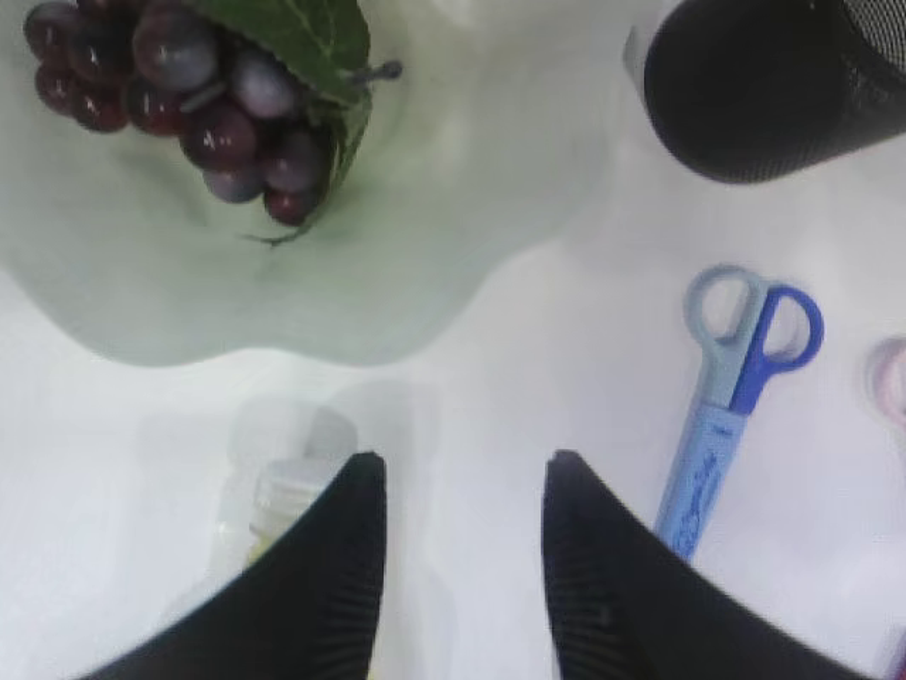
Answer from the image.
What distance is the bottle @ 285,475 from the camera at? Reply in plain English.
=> 8.2 in from the camera.
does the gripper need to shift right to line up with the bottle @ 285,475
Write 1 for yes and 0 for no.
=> 0
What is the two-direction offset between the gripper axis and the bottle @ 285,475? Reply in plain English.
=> Move the gripper 2.1 in left and 1.8 in down.
